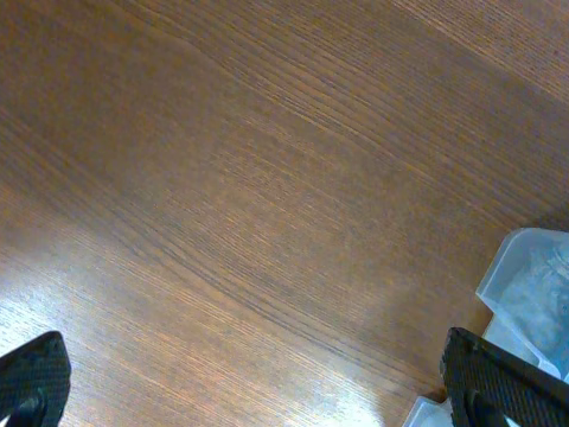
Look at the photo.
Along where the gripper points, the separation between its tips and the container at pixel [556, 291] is 13.1 cm.
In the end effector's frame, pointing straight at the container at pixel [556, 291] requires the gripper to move down.
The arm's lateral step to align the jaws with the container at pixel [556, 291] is 19.5 cm to the right.
